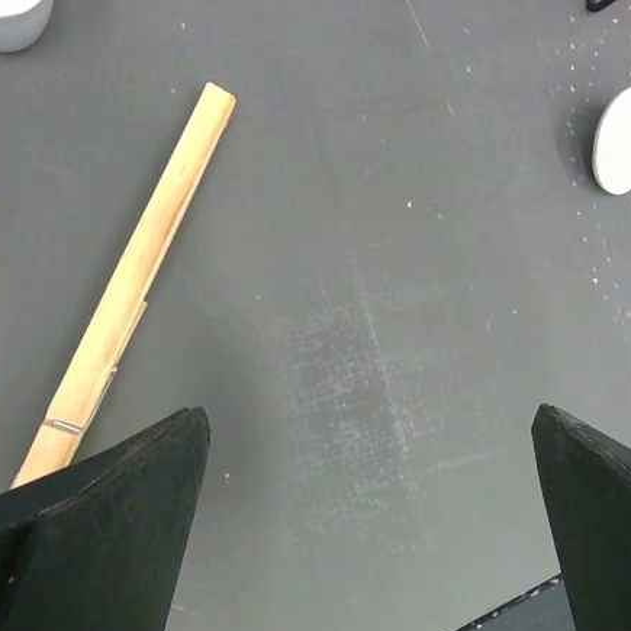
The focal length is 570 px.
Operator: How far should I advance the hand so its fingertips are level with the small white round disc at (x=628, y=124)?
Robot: Still 19.2 centimeters.
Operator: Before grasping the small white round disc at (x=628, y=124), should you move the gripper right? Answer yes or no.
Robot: yes
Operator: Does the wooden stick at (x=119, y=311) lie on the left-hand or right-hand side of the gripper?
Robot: Going by the photo, left.
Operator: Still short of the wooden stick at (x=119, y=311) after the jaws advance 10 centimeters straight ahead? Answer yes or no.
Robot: no
